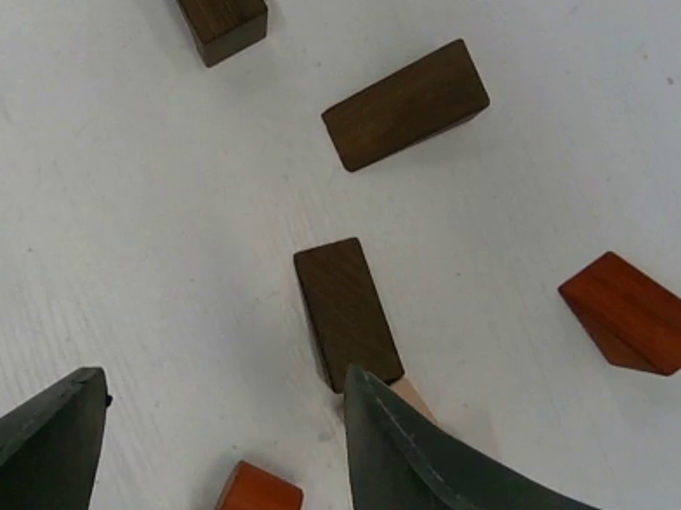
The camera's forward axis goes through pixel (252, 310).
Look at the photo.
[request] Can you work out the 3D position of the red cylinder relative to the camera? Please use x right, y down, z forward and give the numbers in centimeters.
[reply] (0.3, 7.8, 27.1)
